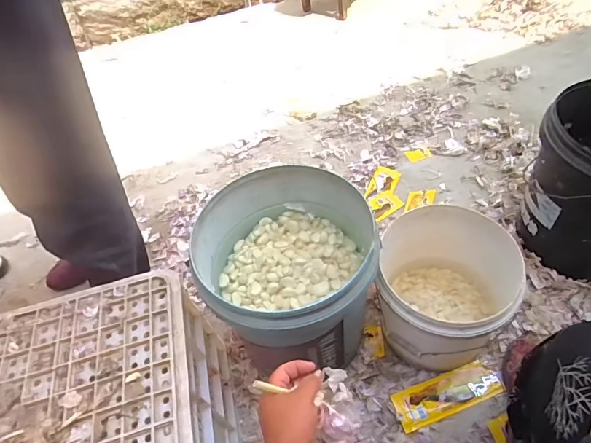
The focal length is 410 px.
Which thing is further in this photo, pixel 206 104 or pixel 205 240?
pixel 206 104

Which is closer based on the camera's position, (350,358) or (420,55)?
(350,358)

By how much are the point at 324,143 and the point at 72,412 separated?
39.61 inches

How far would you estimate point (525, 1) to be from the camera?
1.920 meters

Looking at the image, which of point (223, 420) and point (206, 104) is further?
point (206, 104)

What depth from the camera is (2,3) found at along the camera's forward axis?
0.485m

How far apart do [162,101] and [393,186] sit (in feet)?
3.079

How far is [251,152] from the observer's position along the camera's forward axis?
4.467 ft

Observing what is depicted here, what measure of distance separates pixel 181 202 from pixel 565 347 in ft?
3.378

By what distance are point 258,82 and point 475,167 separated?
3.072 ft

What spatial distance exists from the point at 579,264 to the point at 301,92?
111.1cm

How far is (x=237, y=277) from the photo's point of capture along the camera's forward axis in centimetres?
77.8

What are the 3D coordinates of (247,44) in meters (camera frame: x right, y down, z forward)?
(-0.226, -0.845, 1.990)

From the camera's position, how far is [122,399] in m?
0.589

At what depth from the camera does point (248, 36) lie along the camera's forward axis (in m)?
2.036

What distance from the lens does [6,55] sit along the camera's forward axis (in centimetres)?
50.7

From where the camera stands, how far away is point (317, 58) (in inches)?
71.87

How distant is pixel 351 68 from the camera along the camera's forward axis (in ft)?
5.645

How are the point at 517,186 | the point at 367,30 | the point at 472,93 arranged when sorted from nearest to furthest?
the point at 517,186, the point at 472,93, the point at 367,30

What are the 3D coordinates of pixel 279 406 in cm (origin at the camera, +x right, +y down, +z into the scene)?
(-1.5, 18.7, 41.9)

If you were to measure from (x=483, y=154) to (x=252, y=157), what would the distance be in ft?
2.422

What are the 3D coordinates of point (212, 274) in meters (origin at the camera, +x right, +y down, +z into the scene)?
(-0.145, 0.093, 0.743)

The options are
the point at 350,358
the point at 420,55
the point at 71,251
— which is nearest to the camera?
the point at 71,251
